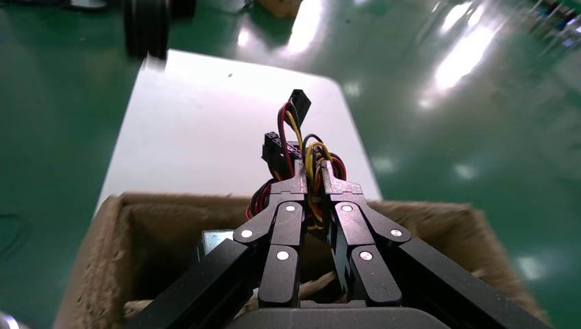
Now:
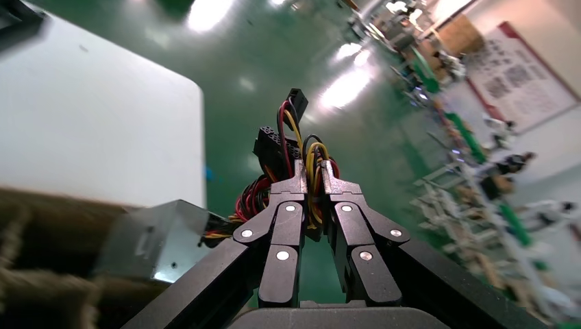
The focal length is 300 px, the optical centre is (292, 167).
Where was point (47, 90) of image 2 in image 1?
[211, 118]
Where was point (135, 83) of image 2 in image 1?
[276, 94]
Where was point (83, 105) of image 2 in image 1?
[241, 125]
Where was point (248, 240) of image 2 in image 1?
on the gripper
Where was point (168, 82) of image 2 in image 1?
[305, 85]
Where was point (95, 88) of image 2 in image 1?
[246, 107]
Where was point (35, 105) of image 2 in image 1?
[205, 134]
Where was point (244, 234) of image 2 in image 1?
on the gripper
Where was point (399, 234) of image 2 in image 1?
on the gripper
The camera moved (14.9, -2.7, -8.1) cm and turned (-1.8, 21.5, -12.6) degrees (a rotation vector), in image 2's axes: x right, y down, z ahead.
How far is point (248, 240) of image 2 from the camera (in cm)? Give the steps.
Match in image 1: it moves with the camera, so can't triangulate
Depth ≈ 9.8 cm
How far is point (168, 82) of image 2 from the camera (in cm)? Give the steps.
Match in image 1: (305, 85)
Lens distortion: small
Without the rotation = (305, 85) rotated by (1.8, -21.5, 12.6) degrees = (209, 63)
Parallax in x = 209 − 168 = 41 px
Pixels from centre = 209 − 292 = -83 px
Depth = (focal length × move right − pixels from centre × move ahead) ÷ parallax = (300 × 14.9 − (-83) × (-8.1)) ÷ 41 = (4470 − 672.3) ÷ 41 = 3797.7 ÷ 41 = 92.6 cm
